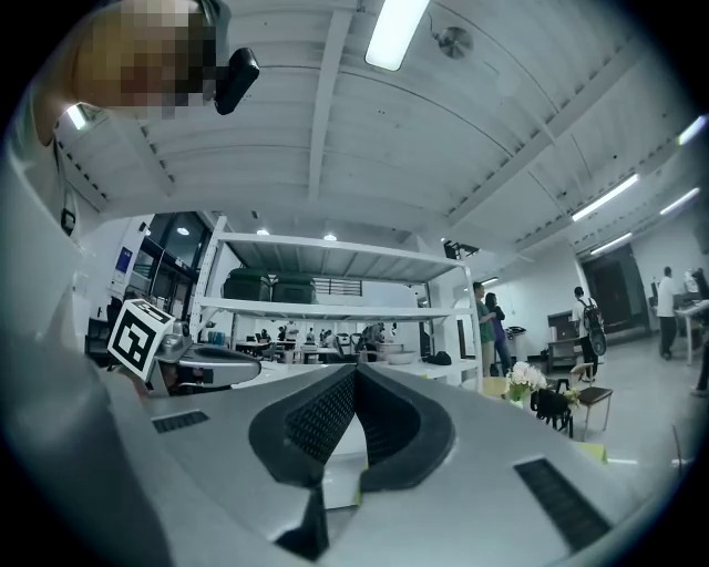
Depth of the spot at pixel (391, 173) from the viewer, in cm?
Roughly 159.9 centimeters.
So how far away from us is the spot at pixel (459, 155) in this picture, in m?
I'd say 1.291 meters.
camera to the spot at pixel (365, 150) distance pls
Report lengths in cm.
Roughly 134.8 centimeters from the viewpoint.
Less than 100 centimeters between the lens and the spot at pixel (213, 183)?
nope
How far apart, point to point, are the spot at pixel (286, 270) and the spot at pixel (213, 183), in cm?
Roughly 153.2 centimeters.
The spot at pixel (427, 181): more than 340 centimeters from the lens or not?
nope
